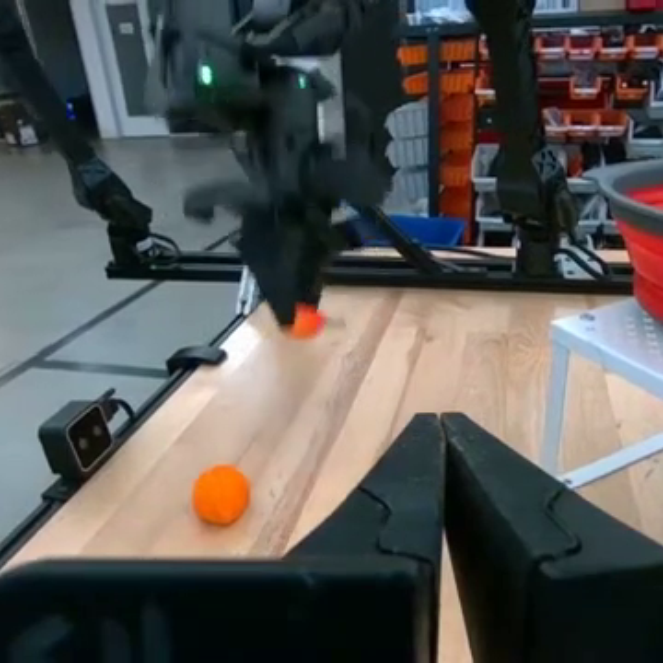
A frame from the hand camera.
Which way should a virtual pan shift the view, right or left, so that the small round orange toy fruit located at (221, 485) drifts toward the centre? -> left
For a person standing where the camera is and facing the same way, which hand, right or left, is nearer to the small round orange toy fruit located at (221, 485)? -> left
